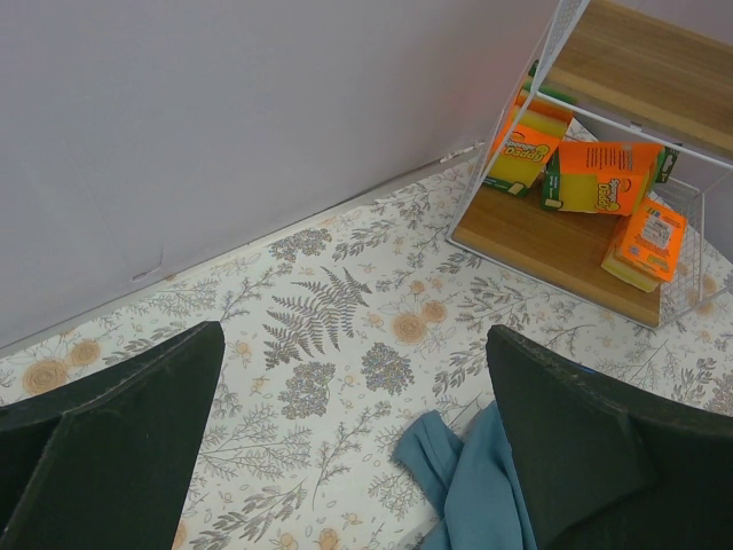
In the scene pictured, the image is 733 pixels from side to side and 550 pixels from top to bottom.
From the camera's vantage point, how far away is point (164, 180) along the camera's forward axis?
37.6 cm

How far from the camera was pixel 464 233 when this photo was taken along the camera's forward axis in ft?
1.71

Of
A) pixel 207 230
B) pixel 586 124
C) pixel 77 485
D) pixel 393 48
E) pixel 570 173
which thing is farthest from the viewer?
pixel 586 124

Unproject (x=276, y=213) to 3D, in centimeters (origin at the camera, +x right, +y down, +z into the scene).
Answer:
(-9.0, -7.3, 49.9)

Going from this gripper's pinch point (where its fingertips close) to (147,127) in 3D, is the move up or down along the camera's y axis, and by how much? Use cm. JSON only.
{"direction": "up", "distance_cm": 13.0}

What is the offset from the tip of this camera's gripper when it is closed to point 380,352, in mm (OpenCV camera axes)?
(25, 55, 304)

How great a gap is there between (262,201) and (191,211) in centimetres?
7.7

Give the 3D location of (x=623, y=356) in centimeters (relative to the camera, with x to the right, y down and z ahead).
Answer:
(30.2, 8.8, 50.6)

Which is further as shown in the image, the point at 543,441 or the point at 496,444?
the point at 496,444

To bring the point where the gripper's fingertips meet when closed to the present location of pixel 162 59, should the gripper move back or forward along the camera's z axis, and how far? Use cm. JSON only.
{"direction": "forward", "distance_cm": 14.5}

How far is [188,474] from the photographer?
12.1cm

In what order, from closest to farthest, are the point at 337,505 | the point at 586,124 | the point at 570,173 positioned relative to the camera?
the point at 337,505
the point at 570,173
the point at 586,124

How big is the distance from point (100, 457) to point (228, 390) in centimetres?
34.7

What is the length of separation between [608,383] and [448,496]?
334 mm

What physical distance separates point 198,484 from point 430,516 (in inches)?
7.91

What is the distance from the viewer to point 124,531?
8.8 centimetres

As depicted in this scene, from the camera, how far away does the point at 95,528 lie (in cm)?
7.9

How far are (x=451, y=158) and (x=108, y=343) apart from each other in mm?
463

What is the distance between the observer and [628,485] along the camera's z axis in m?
0.07

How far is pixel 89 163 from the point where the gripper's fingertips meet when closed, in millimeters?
276

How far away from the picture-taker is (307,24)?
1.132 feet

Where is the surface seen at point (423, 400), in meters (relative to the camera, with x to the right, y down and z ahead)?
(0.064, 0.118, 0.439)

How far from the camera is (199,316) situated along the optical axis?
443 mm

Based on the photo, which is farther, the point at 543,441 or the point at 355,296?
the point at 355,296

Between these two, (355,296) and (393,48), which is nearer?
(393,48)

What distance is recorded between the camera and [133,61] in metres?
0.28

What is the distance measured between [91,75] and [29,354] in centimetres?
27.4
